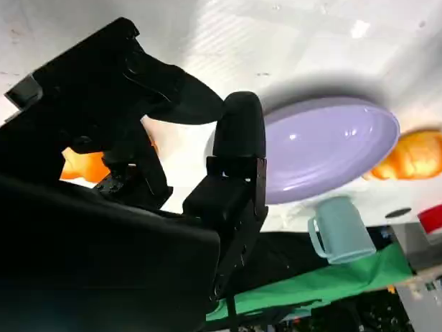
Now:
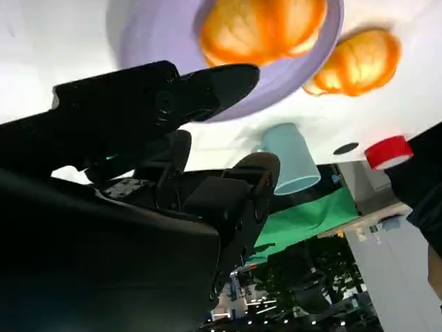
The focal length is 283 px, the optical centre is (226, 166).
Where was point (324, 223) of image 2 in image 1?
[375, 280]
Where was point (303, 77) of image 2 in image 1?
[361, 170]
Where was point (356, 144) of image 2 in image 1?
[409, 209]
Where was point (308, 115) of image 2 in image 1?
[362, 189]
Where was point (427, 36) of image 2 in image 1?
out of view
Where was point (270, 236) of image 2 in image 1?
[316, 292]
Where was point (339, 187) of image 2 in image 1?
[390, 242]
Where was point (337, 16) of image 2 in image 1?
[394, 132]
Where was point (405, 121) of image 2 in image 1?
out of view
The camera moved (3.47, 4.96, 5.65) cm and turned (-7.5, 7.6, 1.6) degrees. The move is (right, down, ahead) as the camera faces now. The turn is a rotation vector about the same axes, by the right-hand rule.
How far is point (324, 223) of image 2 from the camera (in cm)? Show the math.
In image 1: (375, 280)
Lens distortion: small
Corrected for the turn = (375, 280) rotated by (7.5, -7.6, -1.6) degrees = (327, 231)
Disparity in y = 231 − 223 = 8 px, too small to triangulate
Depth by eye ≈ 102.2 cm
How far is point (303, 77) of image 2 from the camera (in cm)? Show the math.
In image 1: (361, 170)
Lens distortion: small
Corrected for the turn = (361, 170) rotated by (7.5, -7.6, -1.6) degrees = (318, 130)
Disparity in y = 130 − 77 = 53 px
Pixels from centre = 130 − 166 = -36 px
Depth = (focal length × move down − pixels from centre × move ahead) ÷ disparity = (283 × 4.96 − (-36) × 5.65) ÷ 53 = (1403.68 − (-203.4)) ÷ 53 = 1607.08 ÷ 53 = 30.3 cm
